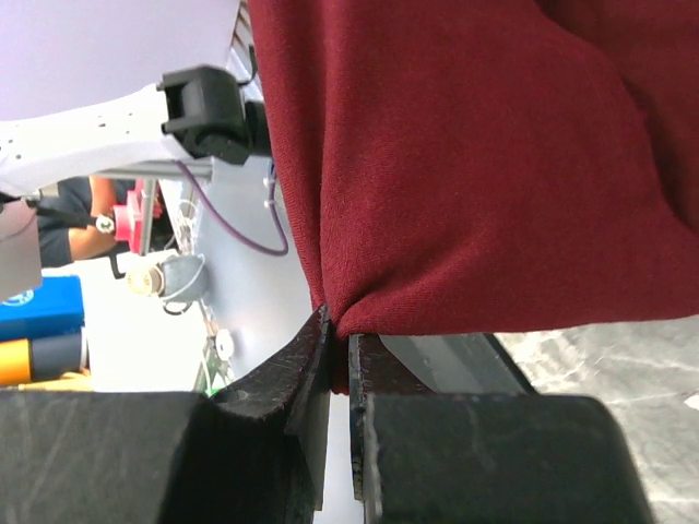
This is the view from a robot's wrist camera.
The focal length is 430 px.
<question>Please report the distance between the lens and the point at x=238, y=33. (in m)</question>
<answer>0.662</answer>
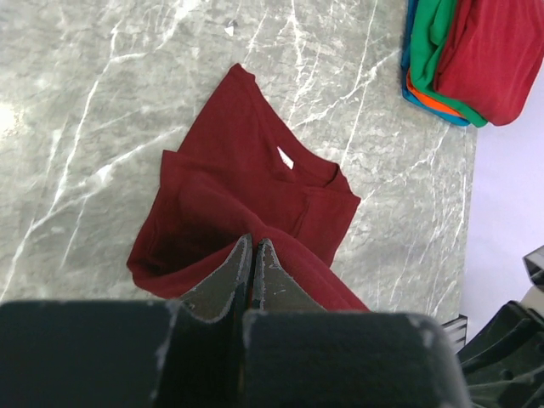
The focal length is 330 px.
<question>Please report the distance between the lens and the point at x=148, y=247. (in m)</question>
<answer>0.296</answer>
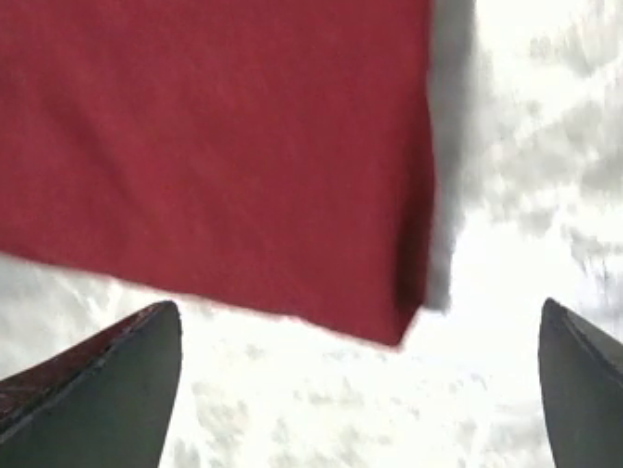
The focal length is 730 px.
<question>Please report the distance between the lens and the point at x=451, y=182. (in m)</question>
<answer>0.216</answer>
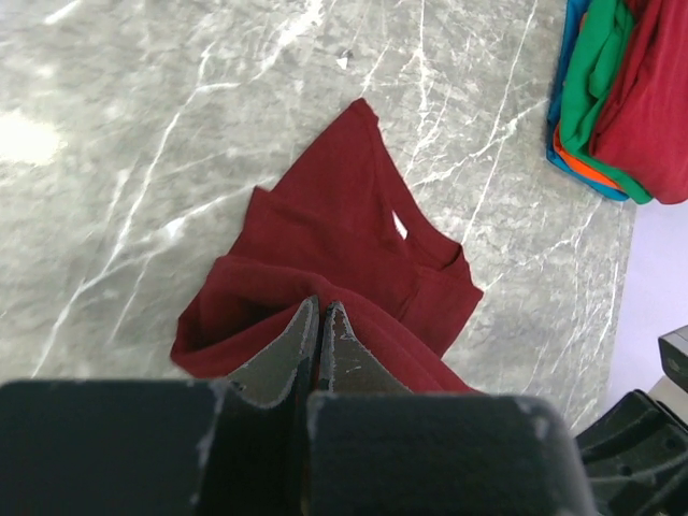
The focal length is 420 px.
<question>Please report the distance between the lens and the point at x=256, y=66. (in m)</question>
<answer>0.296</answer>
